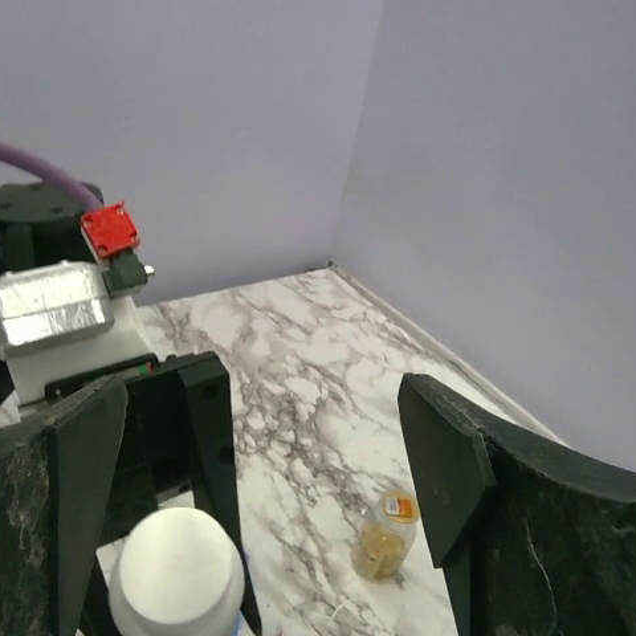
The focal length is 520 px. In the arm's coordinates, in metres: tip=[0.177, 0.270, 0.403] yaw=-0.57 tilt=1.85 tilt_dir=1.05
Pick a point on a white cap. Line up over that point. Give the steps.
White cap: pixel (175, 582)
Where the gripper would land: (233, 531)
Gap right in the image ≈ -0.018 m
Gap up in the image ≈ -0.019 m
Image right, in the arm's axes = (cos(yaw), sin(yaw)) = (cos(-0.57), sin(-0.57)) = (0.842, -0.540)
Image up, in the arm's axes = (-sin(yaw), cos(yaw)) = (0.540, 0.842)
Move = gap right · image right + gap up · image up = -0.018 · (0.842, -0.540) + (-0.019) · (0.540, 0.842) = (-0.025, -0.006) m
Goal = tip + move = (0.177, 0.270) + (-0.025, -0.006) = (0.152, 0.264) m
Distance to move = √((-0.025)² + (-0.006)²) = 0.026 m
Lined up already (within 0.02 m)? 0.026 ≥ 0.02, so no
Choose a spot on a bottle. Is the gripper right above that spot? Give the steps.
Bottle: pixel (387, 530)
Where the gripper would land: (233, 531)
Gap right in the image ≈ 0.158 m
Gap up in the image ≈ 0.172 m
Image right, in the arm's axes = (cos(yaw), sin(yaw)) = (cos(-0.57), sin(-0.57)) = (0.842, -0.540)
Image up, in the arm's axes = (-sin(yaw), cos(yaw)) = (0.540, 0.842)
Move = gap right · image right + gap up · image up = 0.158 · (0.842, -0.540) + 0.172 · (0.540, 0.842) = (0.226, 0.060) m
Goal = tip + move = (0.177, 0.270) + (0.226, 0.060) = (0.403, 0.330) m
Distance to move = √(0.226² + 0.060²) = 0.234 m
Lined up (within 0.02 m)? 0.234 ≥ 0.02, so no
